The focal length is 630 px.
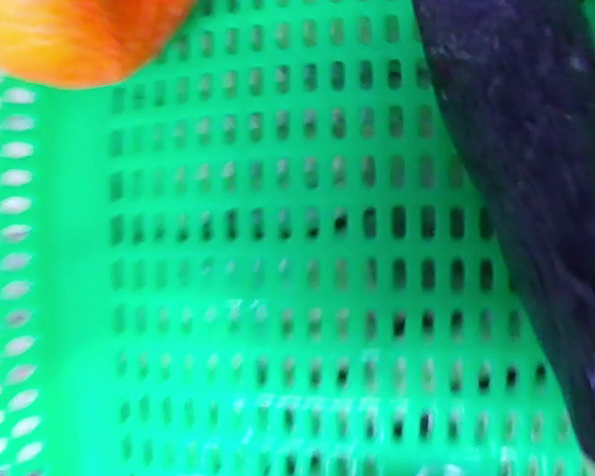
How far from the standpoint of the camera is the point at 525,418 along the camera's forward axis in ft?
0.443

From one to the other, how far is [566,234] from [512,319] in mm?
40

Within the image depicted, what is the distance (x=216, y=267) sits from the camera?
154mm

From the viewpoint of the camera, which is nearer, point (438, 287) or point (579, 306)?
point (579, 306)

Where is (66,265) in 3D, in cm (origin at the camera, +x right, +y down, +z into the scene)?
(-6.2, 0.6, 16.2)

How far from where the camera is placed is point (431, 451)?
14.0 centimetres

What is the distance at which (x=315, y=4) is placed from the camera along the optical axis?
14.9 cm

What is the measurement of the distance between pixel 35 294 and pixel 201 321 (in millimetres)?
45

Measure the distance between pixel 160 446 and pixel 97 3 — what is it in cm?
11.1

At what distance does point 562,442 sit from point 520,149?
7.2 cm

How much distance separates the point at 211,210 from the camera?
15.4cm

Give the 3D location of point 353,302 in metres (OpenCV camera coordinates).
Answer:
(0.013, 0.015, 0.146)

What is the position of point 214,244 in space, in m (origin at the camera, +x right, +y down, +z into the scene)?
(-0.020, 0.001, 0.154)

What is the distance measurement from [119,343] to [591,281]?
0.117 m

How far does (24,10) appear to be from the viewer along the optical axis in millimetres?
113

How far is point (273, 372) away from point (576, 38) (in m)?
0.102

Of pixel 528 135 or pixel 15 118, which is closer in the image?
pixel 528 135

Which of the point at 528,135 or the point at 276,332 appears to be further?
the point at 276,332

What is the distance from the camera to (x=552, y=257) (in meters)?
0.104

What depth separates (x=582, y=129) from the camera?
10.4 cm

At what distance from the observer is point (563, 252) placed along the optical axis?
0.339 ft
